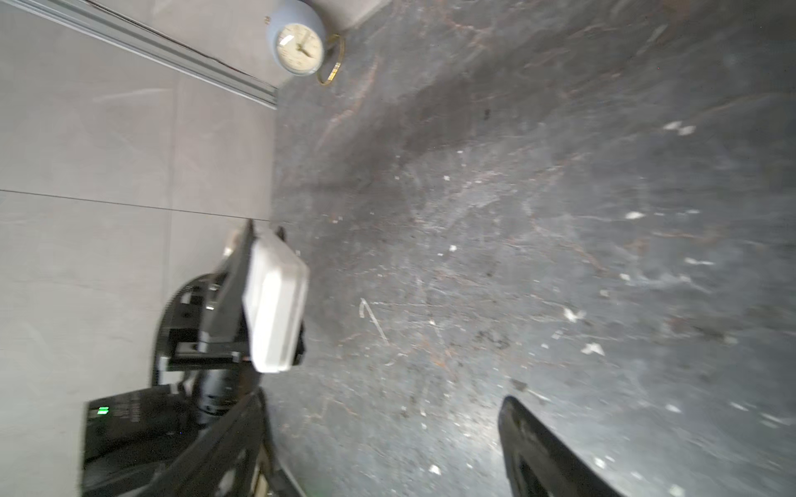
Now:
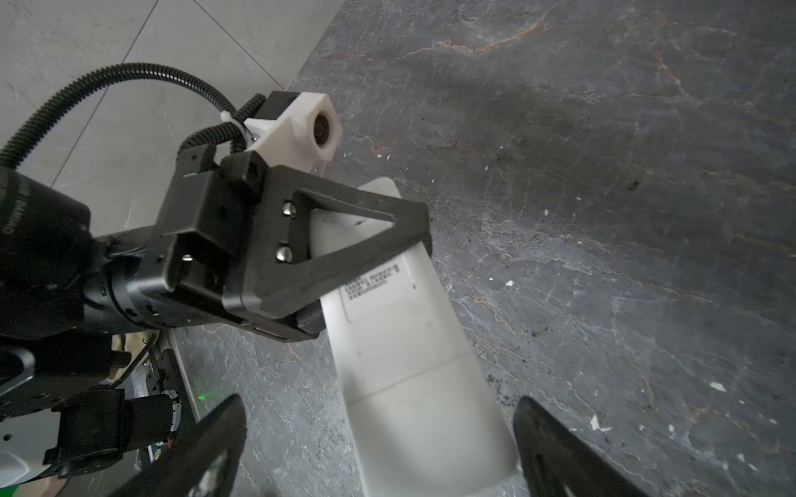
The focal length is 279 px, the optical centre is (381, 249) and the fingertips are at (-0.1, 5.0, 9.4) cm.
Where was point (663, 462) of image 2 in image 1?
[639, 312]
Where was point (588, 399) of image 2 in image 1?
[553, 298]
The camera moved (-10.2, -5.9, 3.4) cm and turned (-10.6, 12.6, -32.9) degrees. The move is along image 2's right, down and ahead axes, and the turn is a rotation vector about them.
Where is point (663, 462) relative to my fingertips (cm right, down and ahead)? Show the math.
In image 1: (639, 312)
Lens distortion: small
With the camera's turn undone = (639, 312) rotated by (10.6, -12.6, 32.9) degrees = (490, 347)
Parallax in x = 490 − 663 = -173 px
Pixels from centre = 490 − 381 = 109 px
Depth = (focal length × move right − pixels from centre × move ahead) ÷ parallax = (279 × (-10.2) − 109 × 3.4) ÷ (-173) = (-2845.8 − 370.6) ÷ (-173) = -3216.4 ÷ (-173) = 18.6 cm
Right of the camera ≈ 18.9 cm
Down from the camera ≈ 13.4 cm
Offset = (right, down, depth) − fingertips = (18.9, 13.4, 18.6) − (-0.1, 5.0, 9.4) = (19.0, 8.4, 9.2) cm
Is that point where the fingertips would close? no
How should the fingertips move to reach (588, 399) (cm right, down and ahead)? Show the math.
In image 1: (553, 298)
Lens distortion: small
With the camera's turn undone = (553, 298) rotated by (10.6, -12.6, 32.9) degrees = (443, 305)
Parallax in x = 443 − 588 = -145 px
Pixels from centre = 443 − 381 = 62 px
Depth = (focal length × move right − pixels from centre × move ahead) ÷ parallax = (279 × (-10.2) − 62 × 3.4) ÷ (-145) = (-2845.8 − 210.8) ÷ (-145) = -3056.6 ÷ (-145) = 21.1 cm
Right of the camera ≈ 15.7 cm
Down from the camera ≈ 10.7 cm
Offset = (right, down, depth) − fingertips = (15.7, 10.7, 21.1) − (-0.1, 5.0, 9.4) = (15.8, 5.7, 11.7) cm
Is that point where the fingertips would close? no
